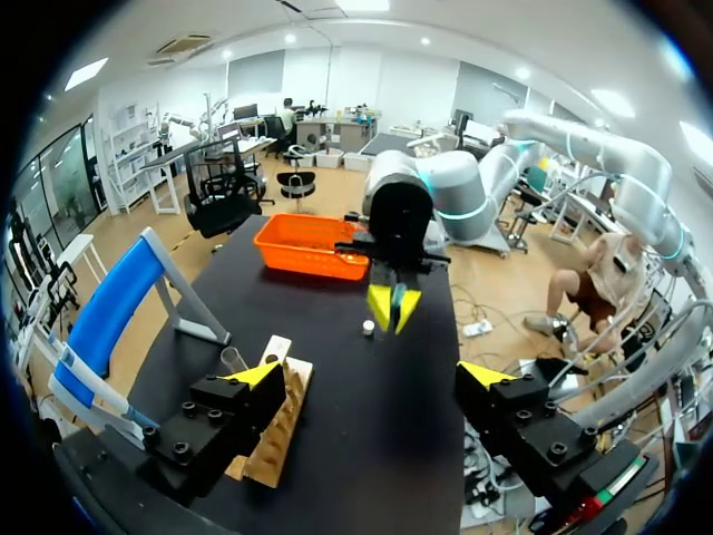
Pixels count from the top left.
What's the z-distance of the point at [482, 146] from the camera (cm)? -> 368.3 cm
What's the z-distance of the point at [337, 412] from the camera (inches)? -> 14.1 in
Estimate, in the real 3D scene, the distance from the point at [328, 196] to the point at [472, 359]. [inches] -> 89.4 in
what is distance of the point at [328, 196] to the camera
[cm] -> 263.6 cm
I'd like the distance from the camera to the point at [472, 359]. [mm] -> 1313 mm
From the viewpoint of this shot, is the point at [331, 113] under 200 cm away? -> No
